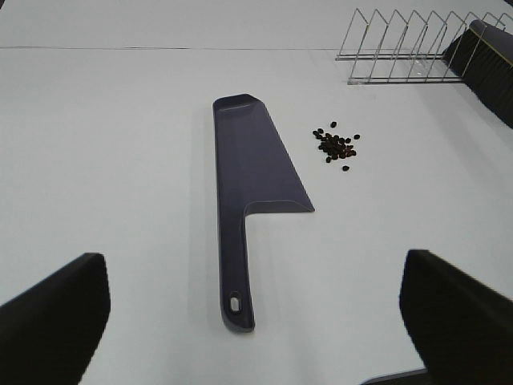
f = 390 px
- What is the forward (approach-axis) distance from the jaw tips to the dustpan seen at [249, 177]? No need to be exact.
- About 35 cm
